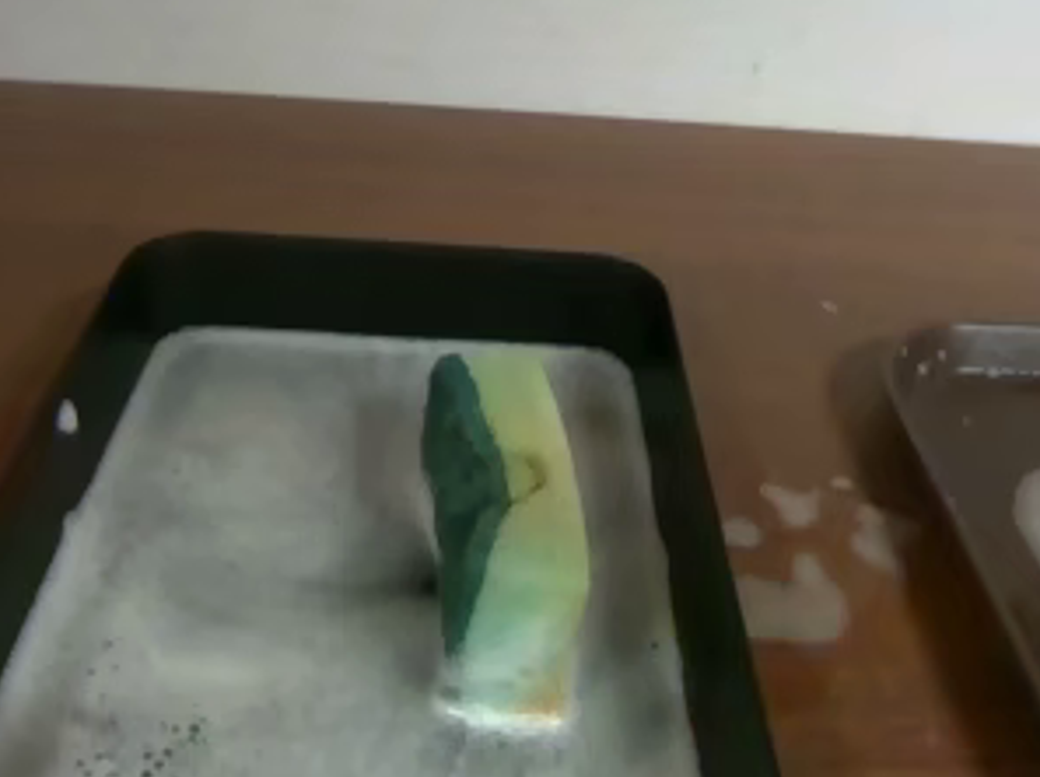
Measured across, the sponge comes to 0.039 m.
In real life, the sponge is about 0.103 m long.
